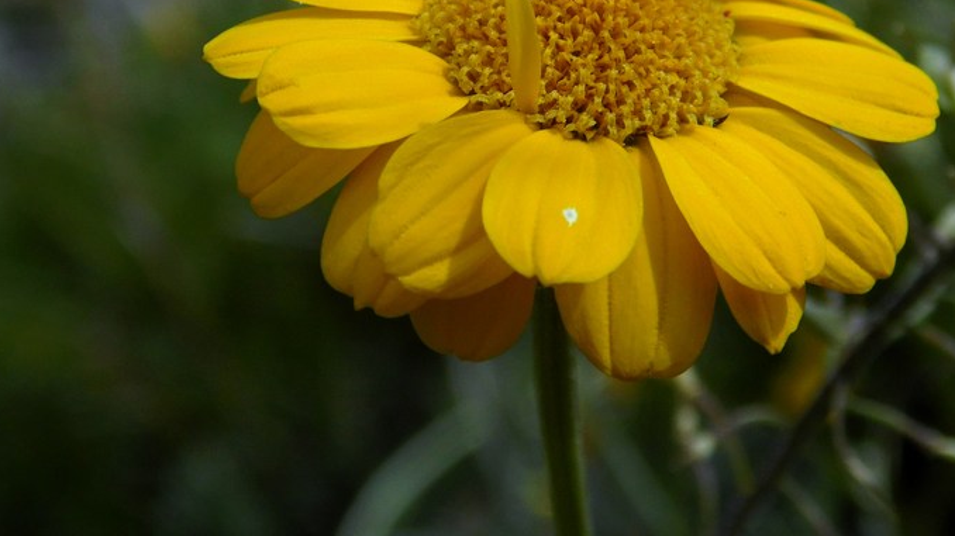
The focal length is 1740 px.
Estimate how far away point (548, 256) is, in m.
0.08
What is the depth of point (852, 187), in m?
0.09
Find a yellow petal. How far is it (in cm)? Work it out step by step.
Location: (647, 296)
Edges: (623, 379), (651, 156)
Size in pixels = √((651 − 623)² + (379 − 156)²) = 225 px
Real size ≈ 1.0 cm
Distance from the camera = focal length × real size ÷ size in pixels = 1740 × 1.0 ÷ 225 = 7.7 cm
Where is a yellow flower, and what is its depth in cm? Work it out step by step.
Location: (559, 111)
Edges: (228, 30), (902, 225)
Size in pixels = √((902 − 228)² + (225 − 30)²) = 702 px
Real size ≈ 3.5 cm
Distance from the camera = focal length × real size ÷ size in pixels = 1740 × 3.5 ÷ 702 = 8.7 cm
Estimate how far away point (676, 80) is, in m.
0.09
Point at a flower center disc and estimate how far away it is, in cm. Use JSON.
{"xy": [588, 31], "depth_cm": 9.0}
